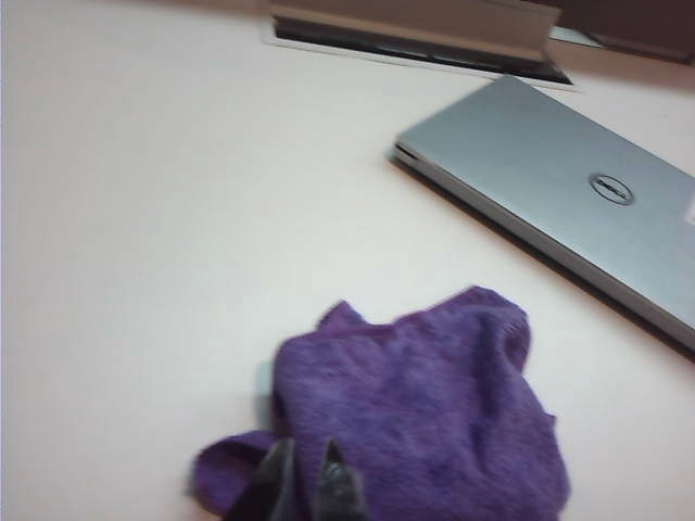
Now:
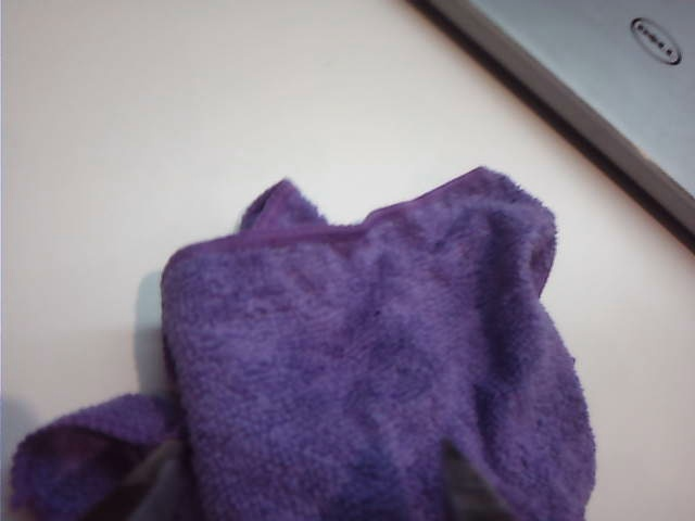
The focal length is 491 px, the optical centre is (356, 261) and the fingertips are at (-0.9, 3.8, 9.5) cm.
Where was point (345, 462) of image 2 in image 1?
[383, 452]
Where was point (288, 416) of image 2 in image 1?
[348, 427]
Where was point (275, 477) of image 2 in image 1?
[342, 454]
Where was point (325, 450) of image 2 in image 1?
[370, 444]
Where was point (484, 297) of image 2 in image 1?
[476, 368]
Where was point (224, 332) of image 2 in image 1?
[310, 383]
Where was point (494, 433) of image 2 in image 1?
[483, 450]
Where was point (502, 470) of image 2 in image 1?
[488, 472]
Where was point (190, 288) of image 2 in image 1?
[290, 359]
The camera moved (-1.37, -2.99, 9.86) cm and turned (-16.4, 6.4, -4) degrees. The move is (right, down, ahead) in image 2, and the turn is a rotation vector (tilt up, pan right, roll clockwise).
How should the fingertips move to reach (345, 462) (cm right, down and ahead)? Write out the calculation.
Same point in image 1: (383, 452)
Lens distortion: small
Corrected for the turn = (383, 452) rotated by (16.4, -6.4, 4) degrees = (320, 302)
Parallax in y = 302 - 462 = -160 px
Pixels from centre = 302 - 261 = 41 px
Depth = (focal length * move down - pixels from centre * move ahead) / parallax = (491 * (-2.99) - 41 * 9.86) / (-160) = (-1468.09 - 404.26) / (-160) = -1872.35 / (-160) = 11.7 cm
Right of the camera = (x - centre x) * depth / focal length = (345 - 356) * 11.7 / 491 = -0.3 cm
Down from the camera = (y - centre y) * depth / focal length = (462 - 261) * 11.7 / 491 = 4.8 cm
Offset = (right, down, depth) - fingertips = (-0.3, 4.8, 11.7) - (-0.9, 3.8, 9.5) = (0.6, 1.0, 2.2) cm
Between the fingers? no
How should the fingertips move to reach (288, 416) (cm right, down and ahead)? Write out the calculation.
Same point in image 1: (348, 427)
Lens distortion: small
Corrected for the turn = (348, 427) rotated by (16.4, -6.4, 4) degrees = (288, 279)
Parallax in y = 279 - 416 = -137 px
Pixels from centre = 279 - 261 = 18 px
Depth = (focal length * move down - pixels from centre * move ahead) / parallax = (491 * (-2.99) - 18 * 9.86) / (-137) = (-1468.09 - 177.48) / (-137) = -1645.57 / (-137) = 12.0 cm
Right of the camera = (x - centre x) * depth / focal length = (288 - 356) * 12.0 / 491 = -1.7 cm
Down from the camera = (y - centre y) * depth / focal length = (416 - 261) * 12.0 / 491 = 3.8 cm
Offset = (right, down, depth) - fingertips = (-1.7, 3.8, 12.0) - (-0.9, 3.8, 9.5) = (-0.8, 0.0, 2.5) cm
Between the fingers? no
